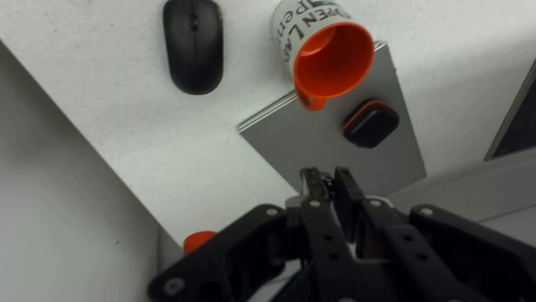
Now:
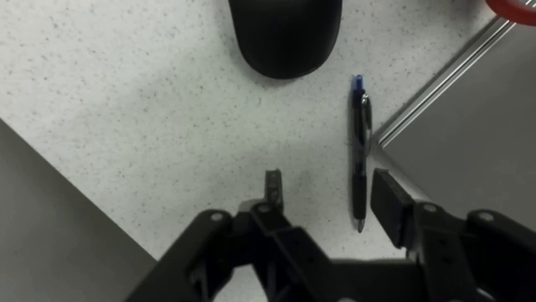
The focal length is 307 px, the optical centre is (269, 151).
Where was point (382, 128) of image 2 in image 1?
[243, 121]
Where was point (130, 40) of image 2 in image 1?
[115, 58]
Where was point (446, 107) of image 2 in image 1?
[275, 119]
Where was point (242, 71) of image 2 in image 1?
[172, 83]
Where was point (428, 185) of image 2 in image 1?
[264, 152]
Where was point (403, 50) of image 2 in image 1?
[257, 89]
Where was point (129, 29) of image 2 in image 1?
[116, 54]
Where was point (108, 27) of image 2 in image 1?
[105, 51]
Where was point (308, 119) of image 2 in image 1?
[205, 110]
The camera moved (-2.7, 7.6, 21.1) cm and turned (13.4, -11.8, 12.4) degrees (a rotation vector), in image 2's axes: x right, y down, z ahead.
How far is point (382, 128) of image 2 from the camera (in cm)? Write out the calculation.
In image 1: (243, 121)
Lens distortion: small
Without the rotation = (243, 121) rotated by (-13.4, 11.8, -12.4) degrees = (308, 192)
Shift in x = 308 - 382 = -74 px
Pixels from centre = 308 - 269 = 39 px
Depth = (focal length * move right - pixels from centre * move ahead) / shift = (307 * (-2.7) - 39 * 21.1) / (-74) = (-828.9 - 822.9) / (-74) = -1651.8 / (-74) = 22.3 cm
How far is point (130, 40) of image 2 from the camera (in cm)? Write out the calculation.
In image 1: (115, 58)
Lens distortion: small
Without the rotation = (115, 58) rotated by (-13.4, 11.8, -12.4) degrees = (184, 161)
Shift in y = 161 - 40 = 121 px
Pixels from centre = 161 - 151 = 10 px
Depth = (focal length * move down - pixels from centre * move ahead) / shift = (307 * 7.6 - 10 * 21.1) / 121 = (2333.2 - 211) / 121 = 2122.2 / 121 = 17.5 cm
